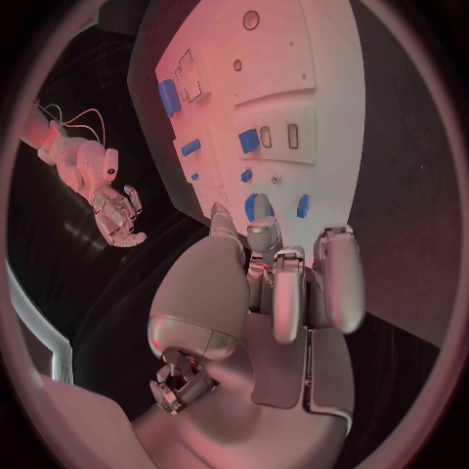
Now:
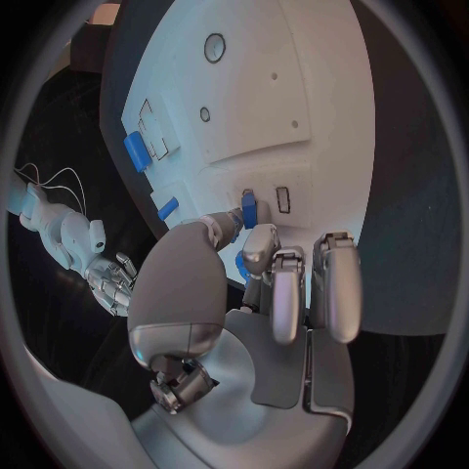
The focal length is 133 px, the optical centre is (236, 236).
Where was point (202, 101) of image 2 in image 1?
[237, 55]
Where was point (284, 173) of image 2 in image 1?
[295, 113]
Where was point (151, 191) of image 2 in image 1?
[174, 138]
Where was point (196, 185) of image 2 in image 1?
[220, 127]
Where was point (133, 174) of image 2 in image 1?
[157, 121]
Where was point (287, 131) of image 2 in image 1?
[298, 81]
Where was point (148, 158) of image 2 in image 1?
[177, 104]
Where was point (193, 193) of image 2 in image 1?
[216, 136]
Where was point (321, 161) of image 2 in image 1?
[324, 107]
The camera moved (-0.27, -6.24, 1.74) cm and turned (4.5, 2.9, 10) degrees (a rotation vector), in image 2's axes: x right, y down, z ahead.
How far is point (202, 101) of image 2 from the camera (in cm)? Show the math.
Match in image 1: (237, 55)
Lens distortion: too large to triangulate
Depth ≈ 9.9 cm
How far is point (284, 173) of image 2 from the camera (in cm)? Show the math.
Match in image 1: (295, 113)
Lens distortion: too large to triangulate
Depth ≈ 10.4 cm
